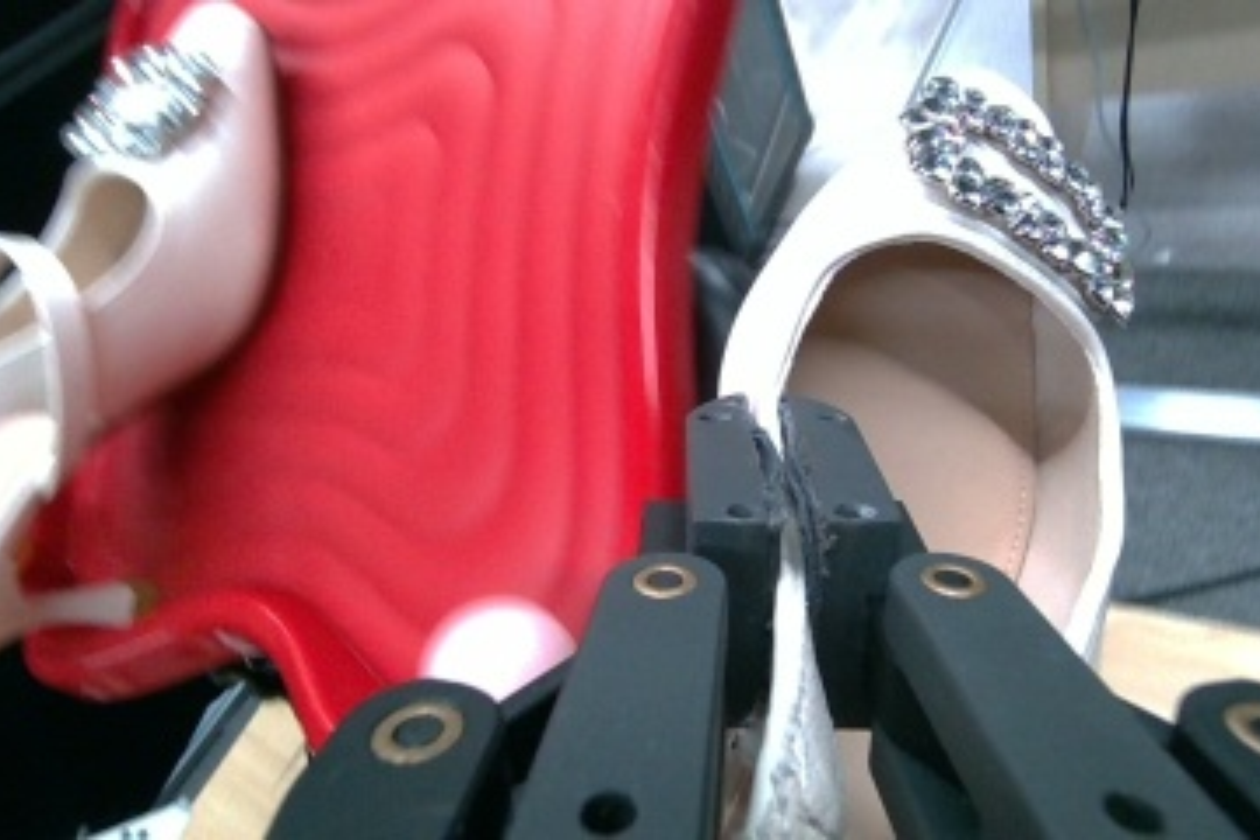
Query: Going by the picture, should the white open-toe shoe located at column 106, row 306 be shifted right or left to make it more off-centre?
[1] right
[2] left
Result: [2]
Query: Which half of the frame is the better place to drop a tool that must not touch the white open-toe shoe, right or left?
[1] left
[2] right
Result: [2]
